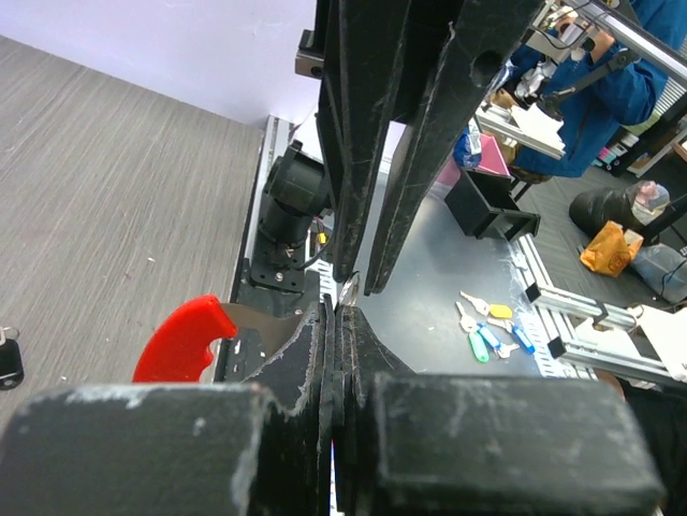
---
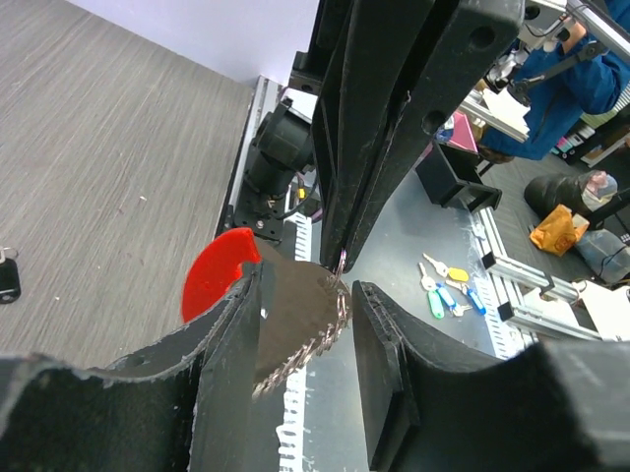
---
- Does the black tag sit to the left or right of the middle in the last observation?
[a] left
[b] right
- [a] left
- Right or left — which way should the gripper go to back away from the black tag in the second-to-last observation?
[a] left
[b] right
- [b] right
